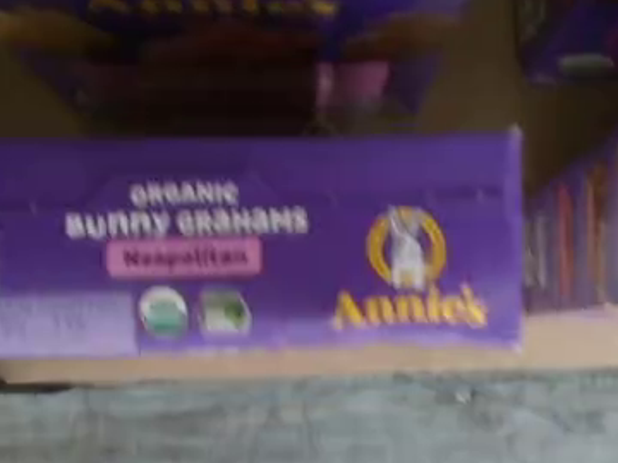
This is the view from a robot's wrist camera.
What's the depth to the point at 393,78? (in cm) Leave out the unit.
34.6
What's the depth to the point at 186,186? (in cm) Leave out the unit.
21.1
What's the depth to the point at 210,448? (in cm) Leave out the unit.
47.5
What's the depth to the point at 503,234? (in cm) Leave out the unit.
21.1
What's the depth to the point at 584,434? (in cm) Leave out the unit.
47.1
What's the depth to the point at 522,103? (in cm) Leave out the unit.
41.3
